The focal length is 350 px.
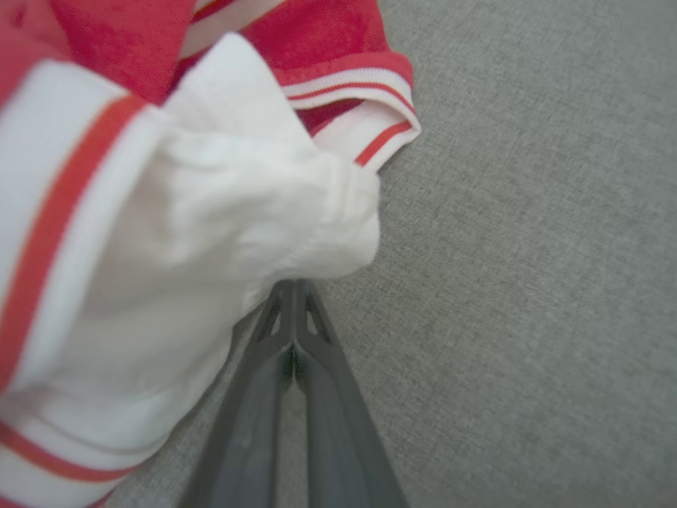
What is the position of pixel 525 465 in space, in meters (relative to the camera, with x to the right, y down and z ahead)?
(0.048, 0.054, 0.092)

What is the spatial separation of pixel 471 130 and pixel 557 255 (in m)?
0.051

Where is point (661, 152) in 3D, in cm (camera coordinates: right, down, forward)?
(10.9, -3.4, 12.3)

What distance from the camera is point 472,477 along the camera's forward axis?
0.092 metres

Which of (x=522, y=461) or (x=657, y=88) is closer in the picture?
(x=522, y=461)

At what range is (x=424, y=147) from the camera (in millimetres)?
125

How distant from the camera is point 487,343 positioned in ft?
0.335

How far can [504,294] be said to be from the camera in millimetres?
106

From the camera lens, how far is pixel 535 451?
0.306 feet

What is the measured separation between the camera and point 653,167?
0.121 metres

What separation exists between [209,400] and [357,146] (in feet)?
0.289

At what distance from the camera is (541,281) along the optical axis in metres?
0.107

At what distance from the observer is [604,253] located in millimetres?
110

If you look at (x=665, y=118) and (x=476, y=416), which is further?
(x=665, y=118)

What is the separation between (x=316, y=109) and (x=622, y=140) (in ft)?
0.345

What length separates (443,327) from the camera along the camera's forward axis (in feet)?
0.340

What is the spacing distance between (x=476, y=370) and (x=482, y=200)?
0.054 m

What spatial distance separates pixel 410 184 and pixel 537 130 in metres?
0.050

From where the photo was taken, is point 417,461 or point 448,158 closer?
point 417,461

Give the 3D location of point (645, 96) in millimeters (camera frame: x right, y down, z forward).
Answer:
(113, -58, 132)

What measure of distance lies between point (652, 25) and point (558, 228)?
114 mm
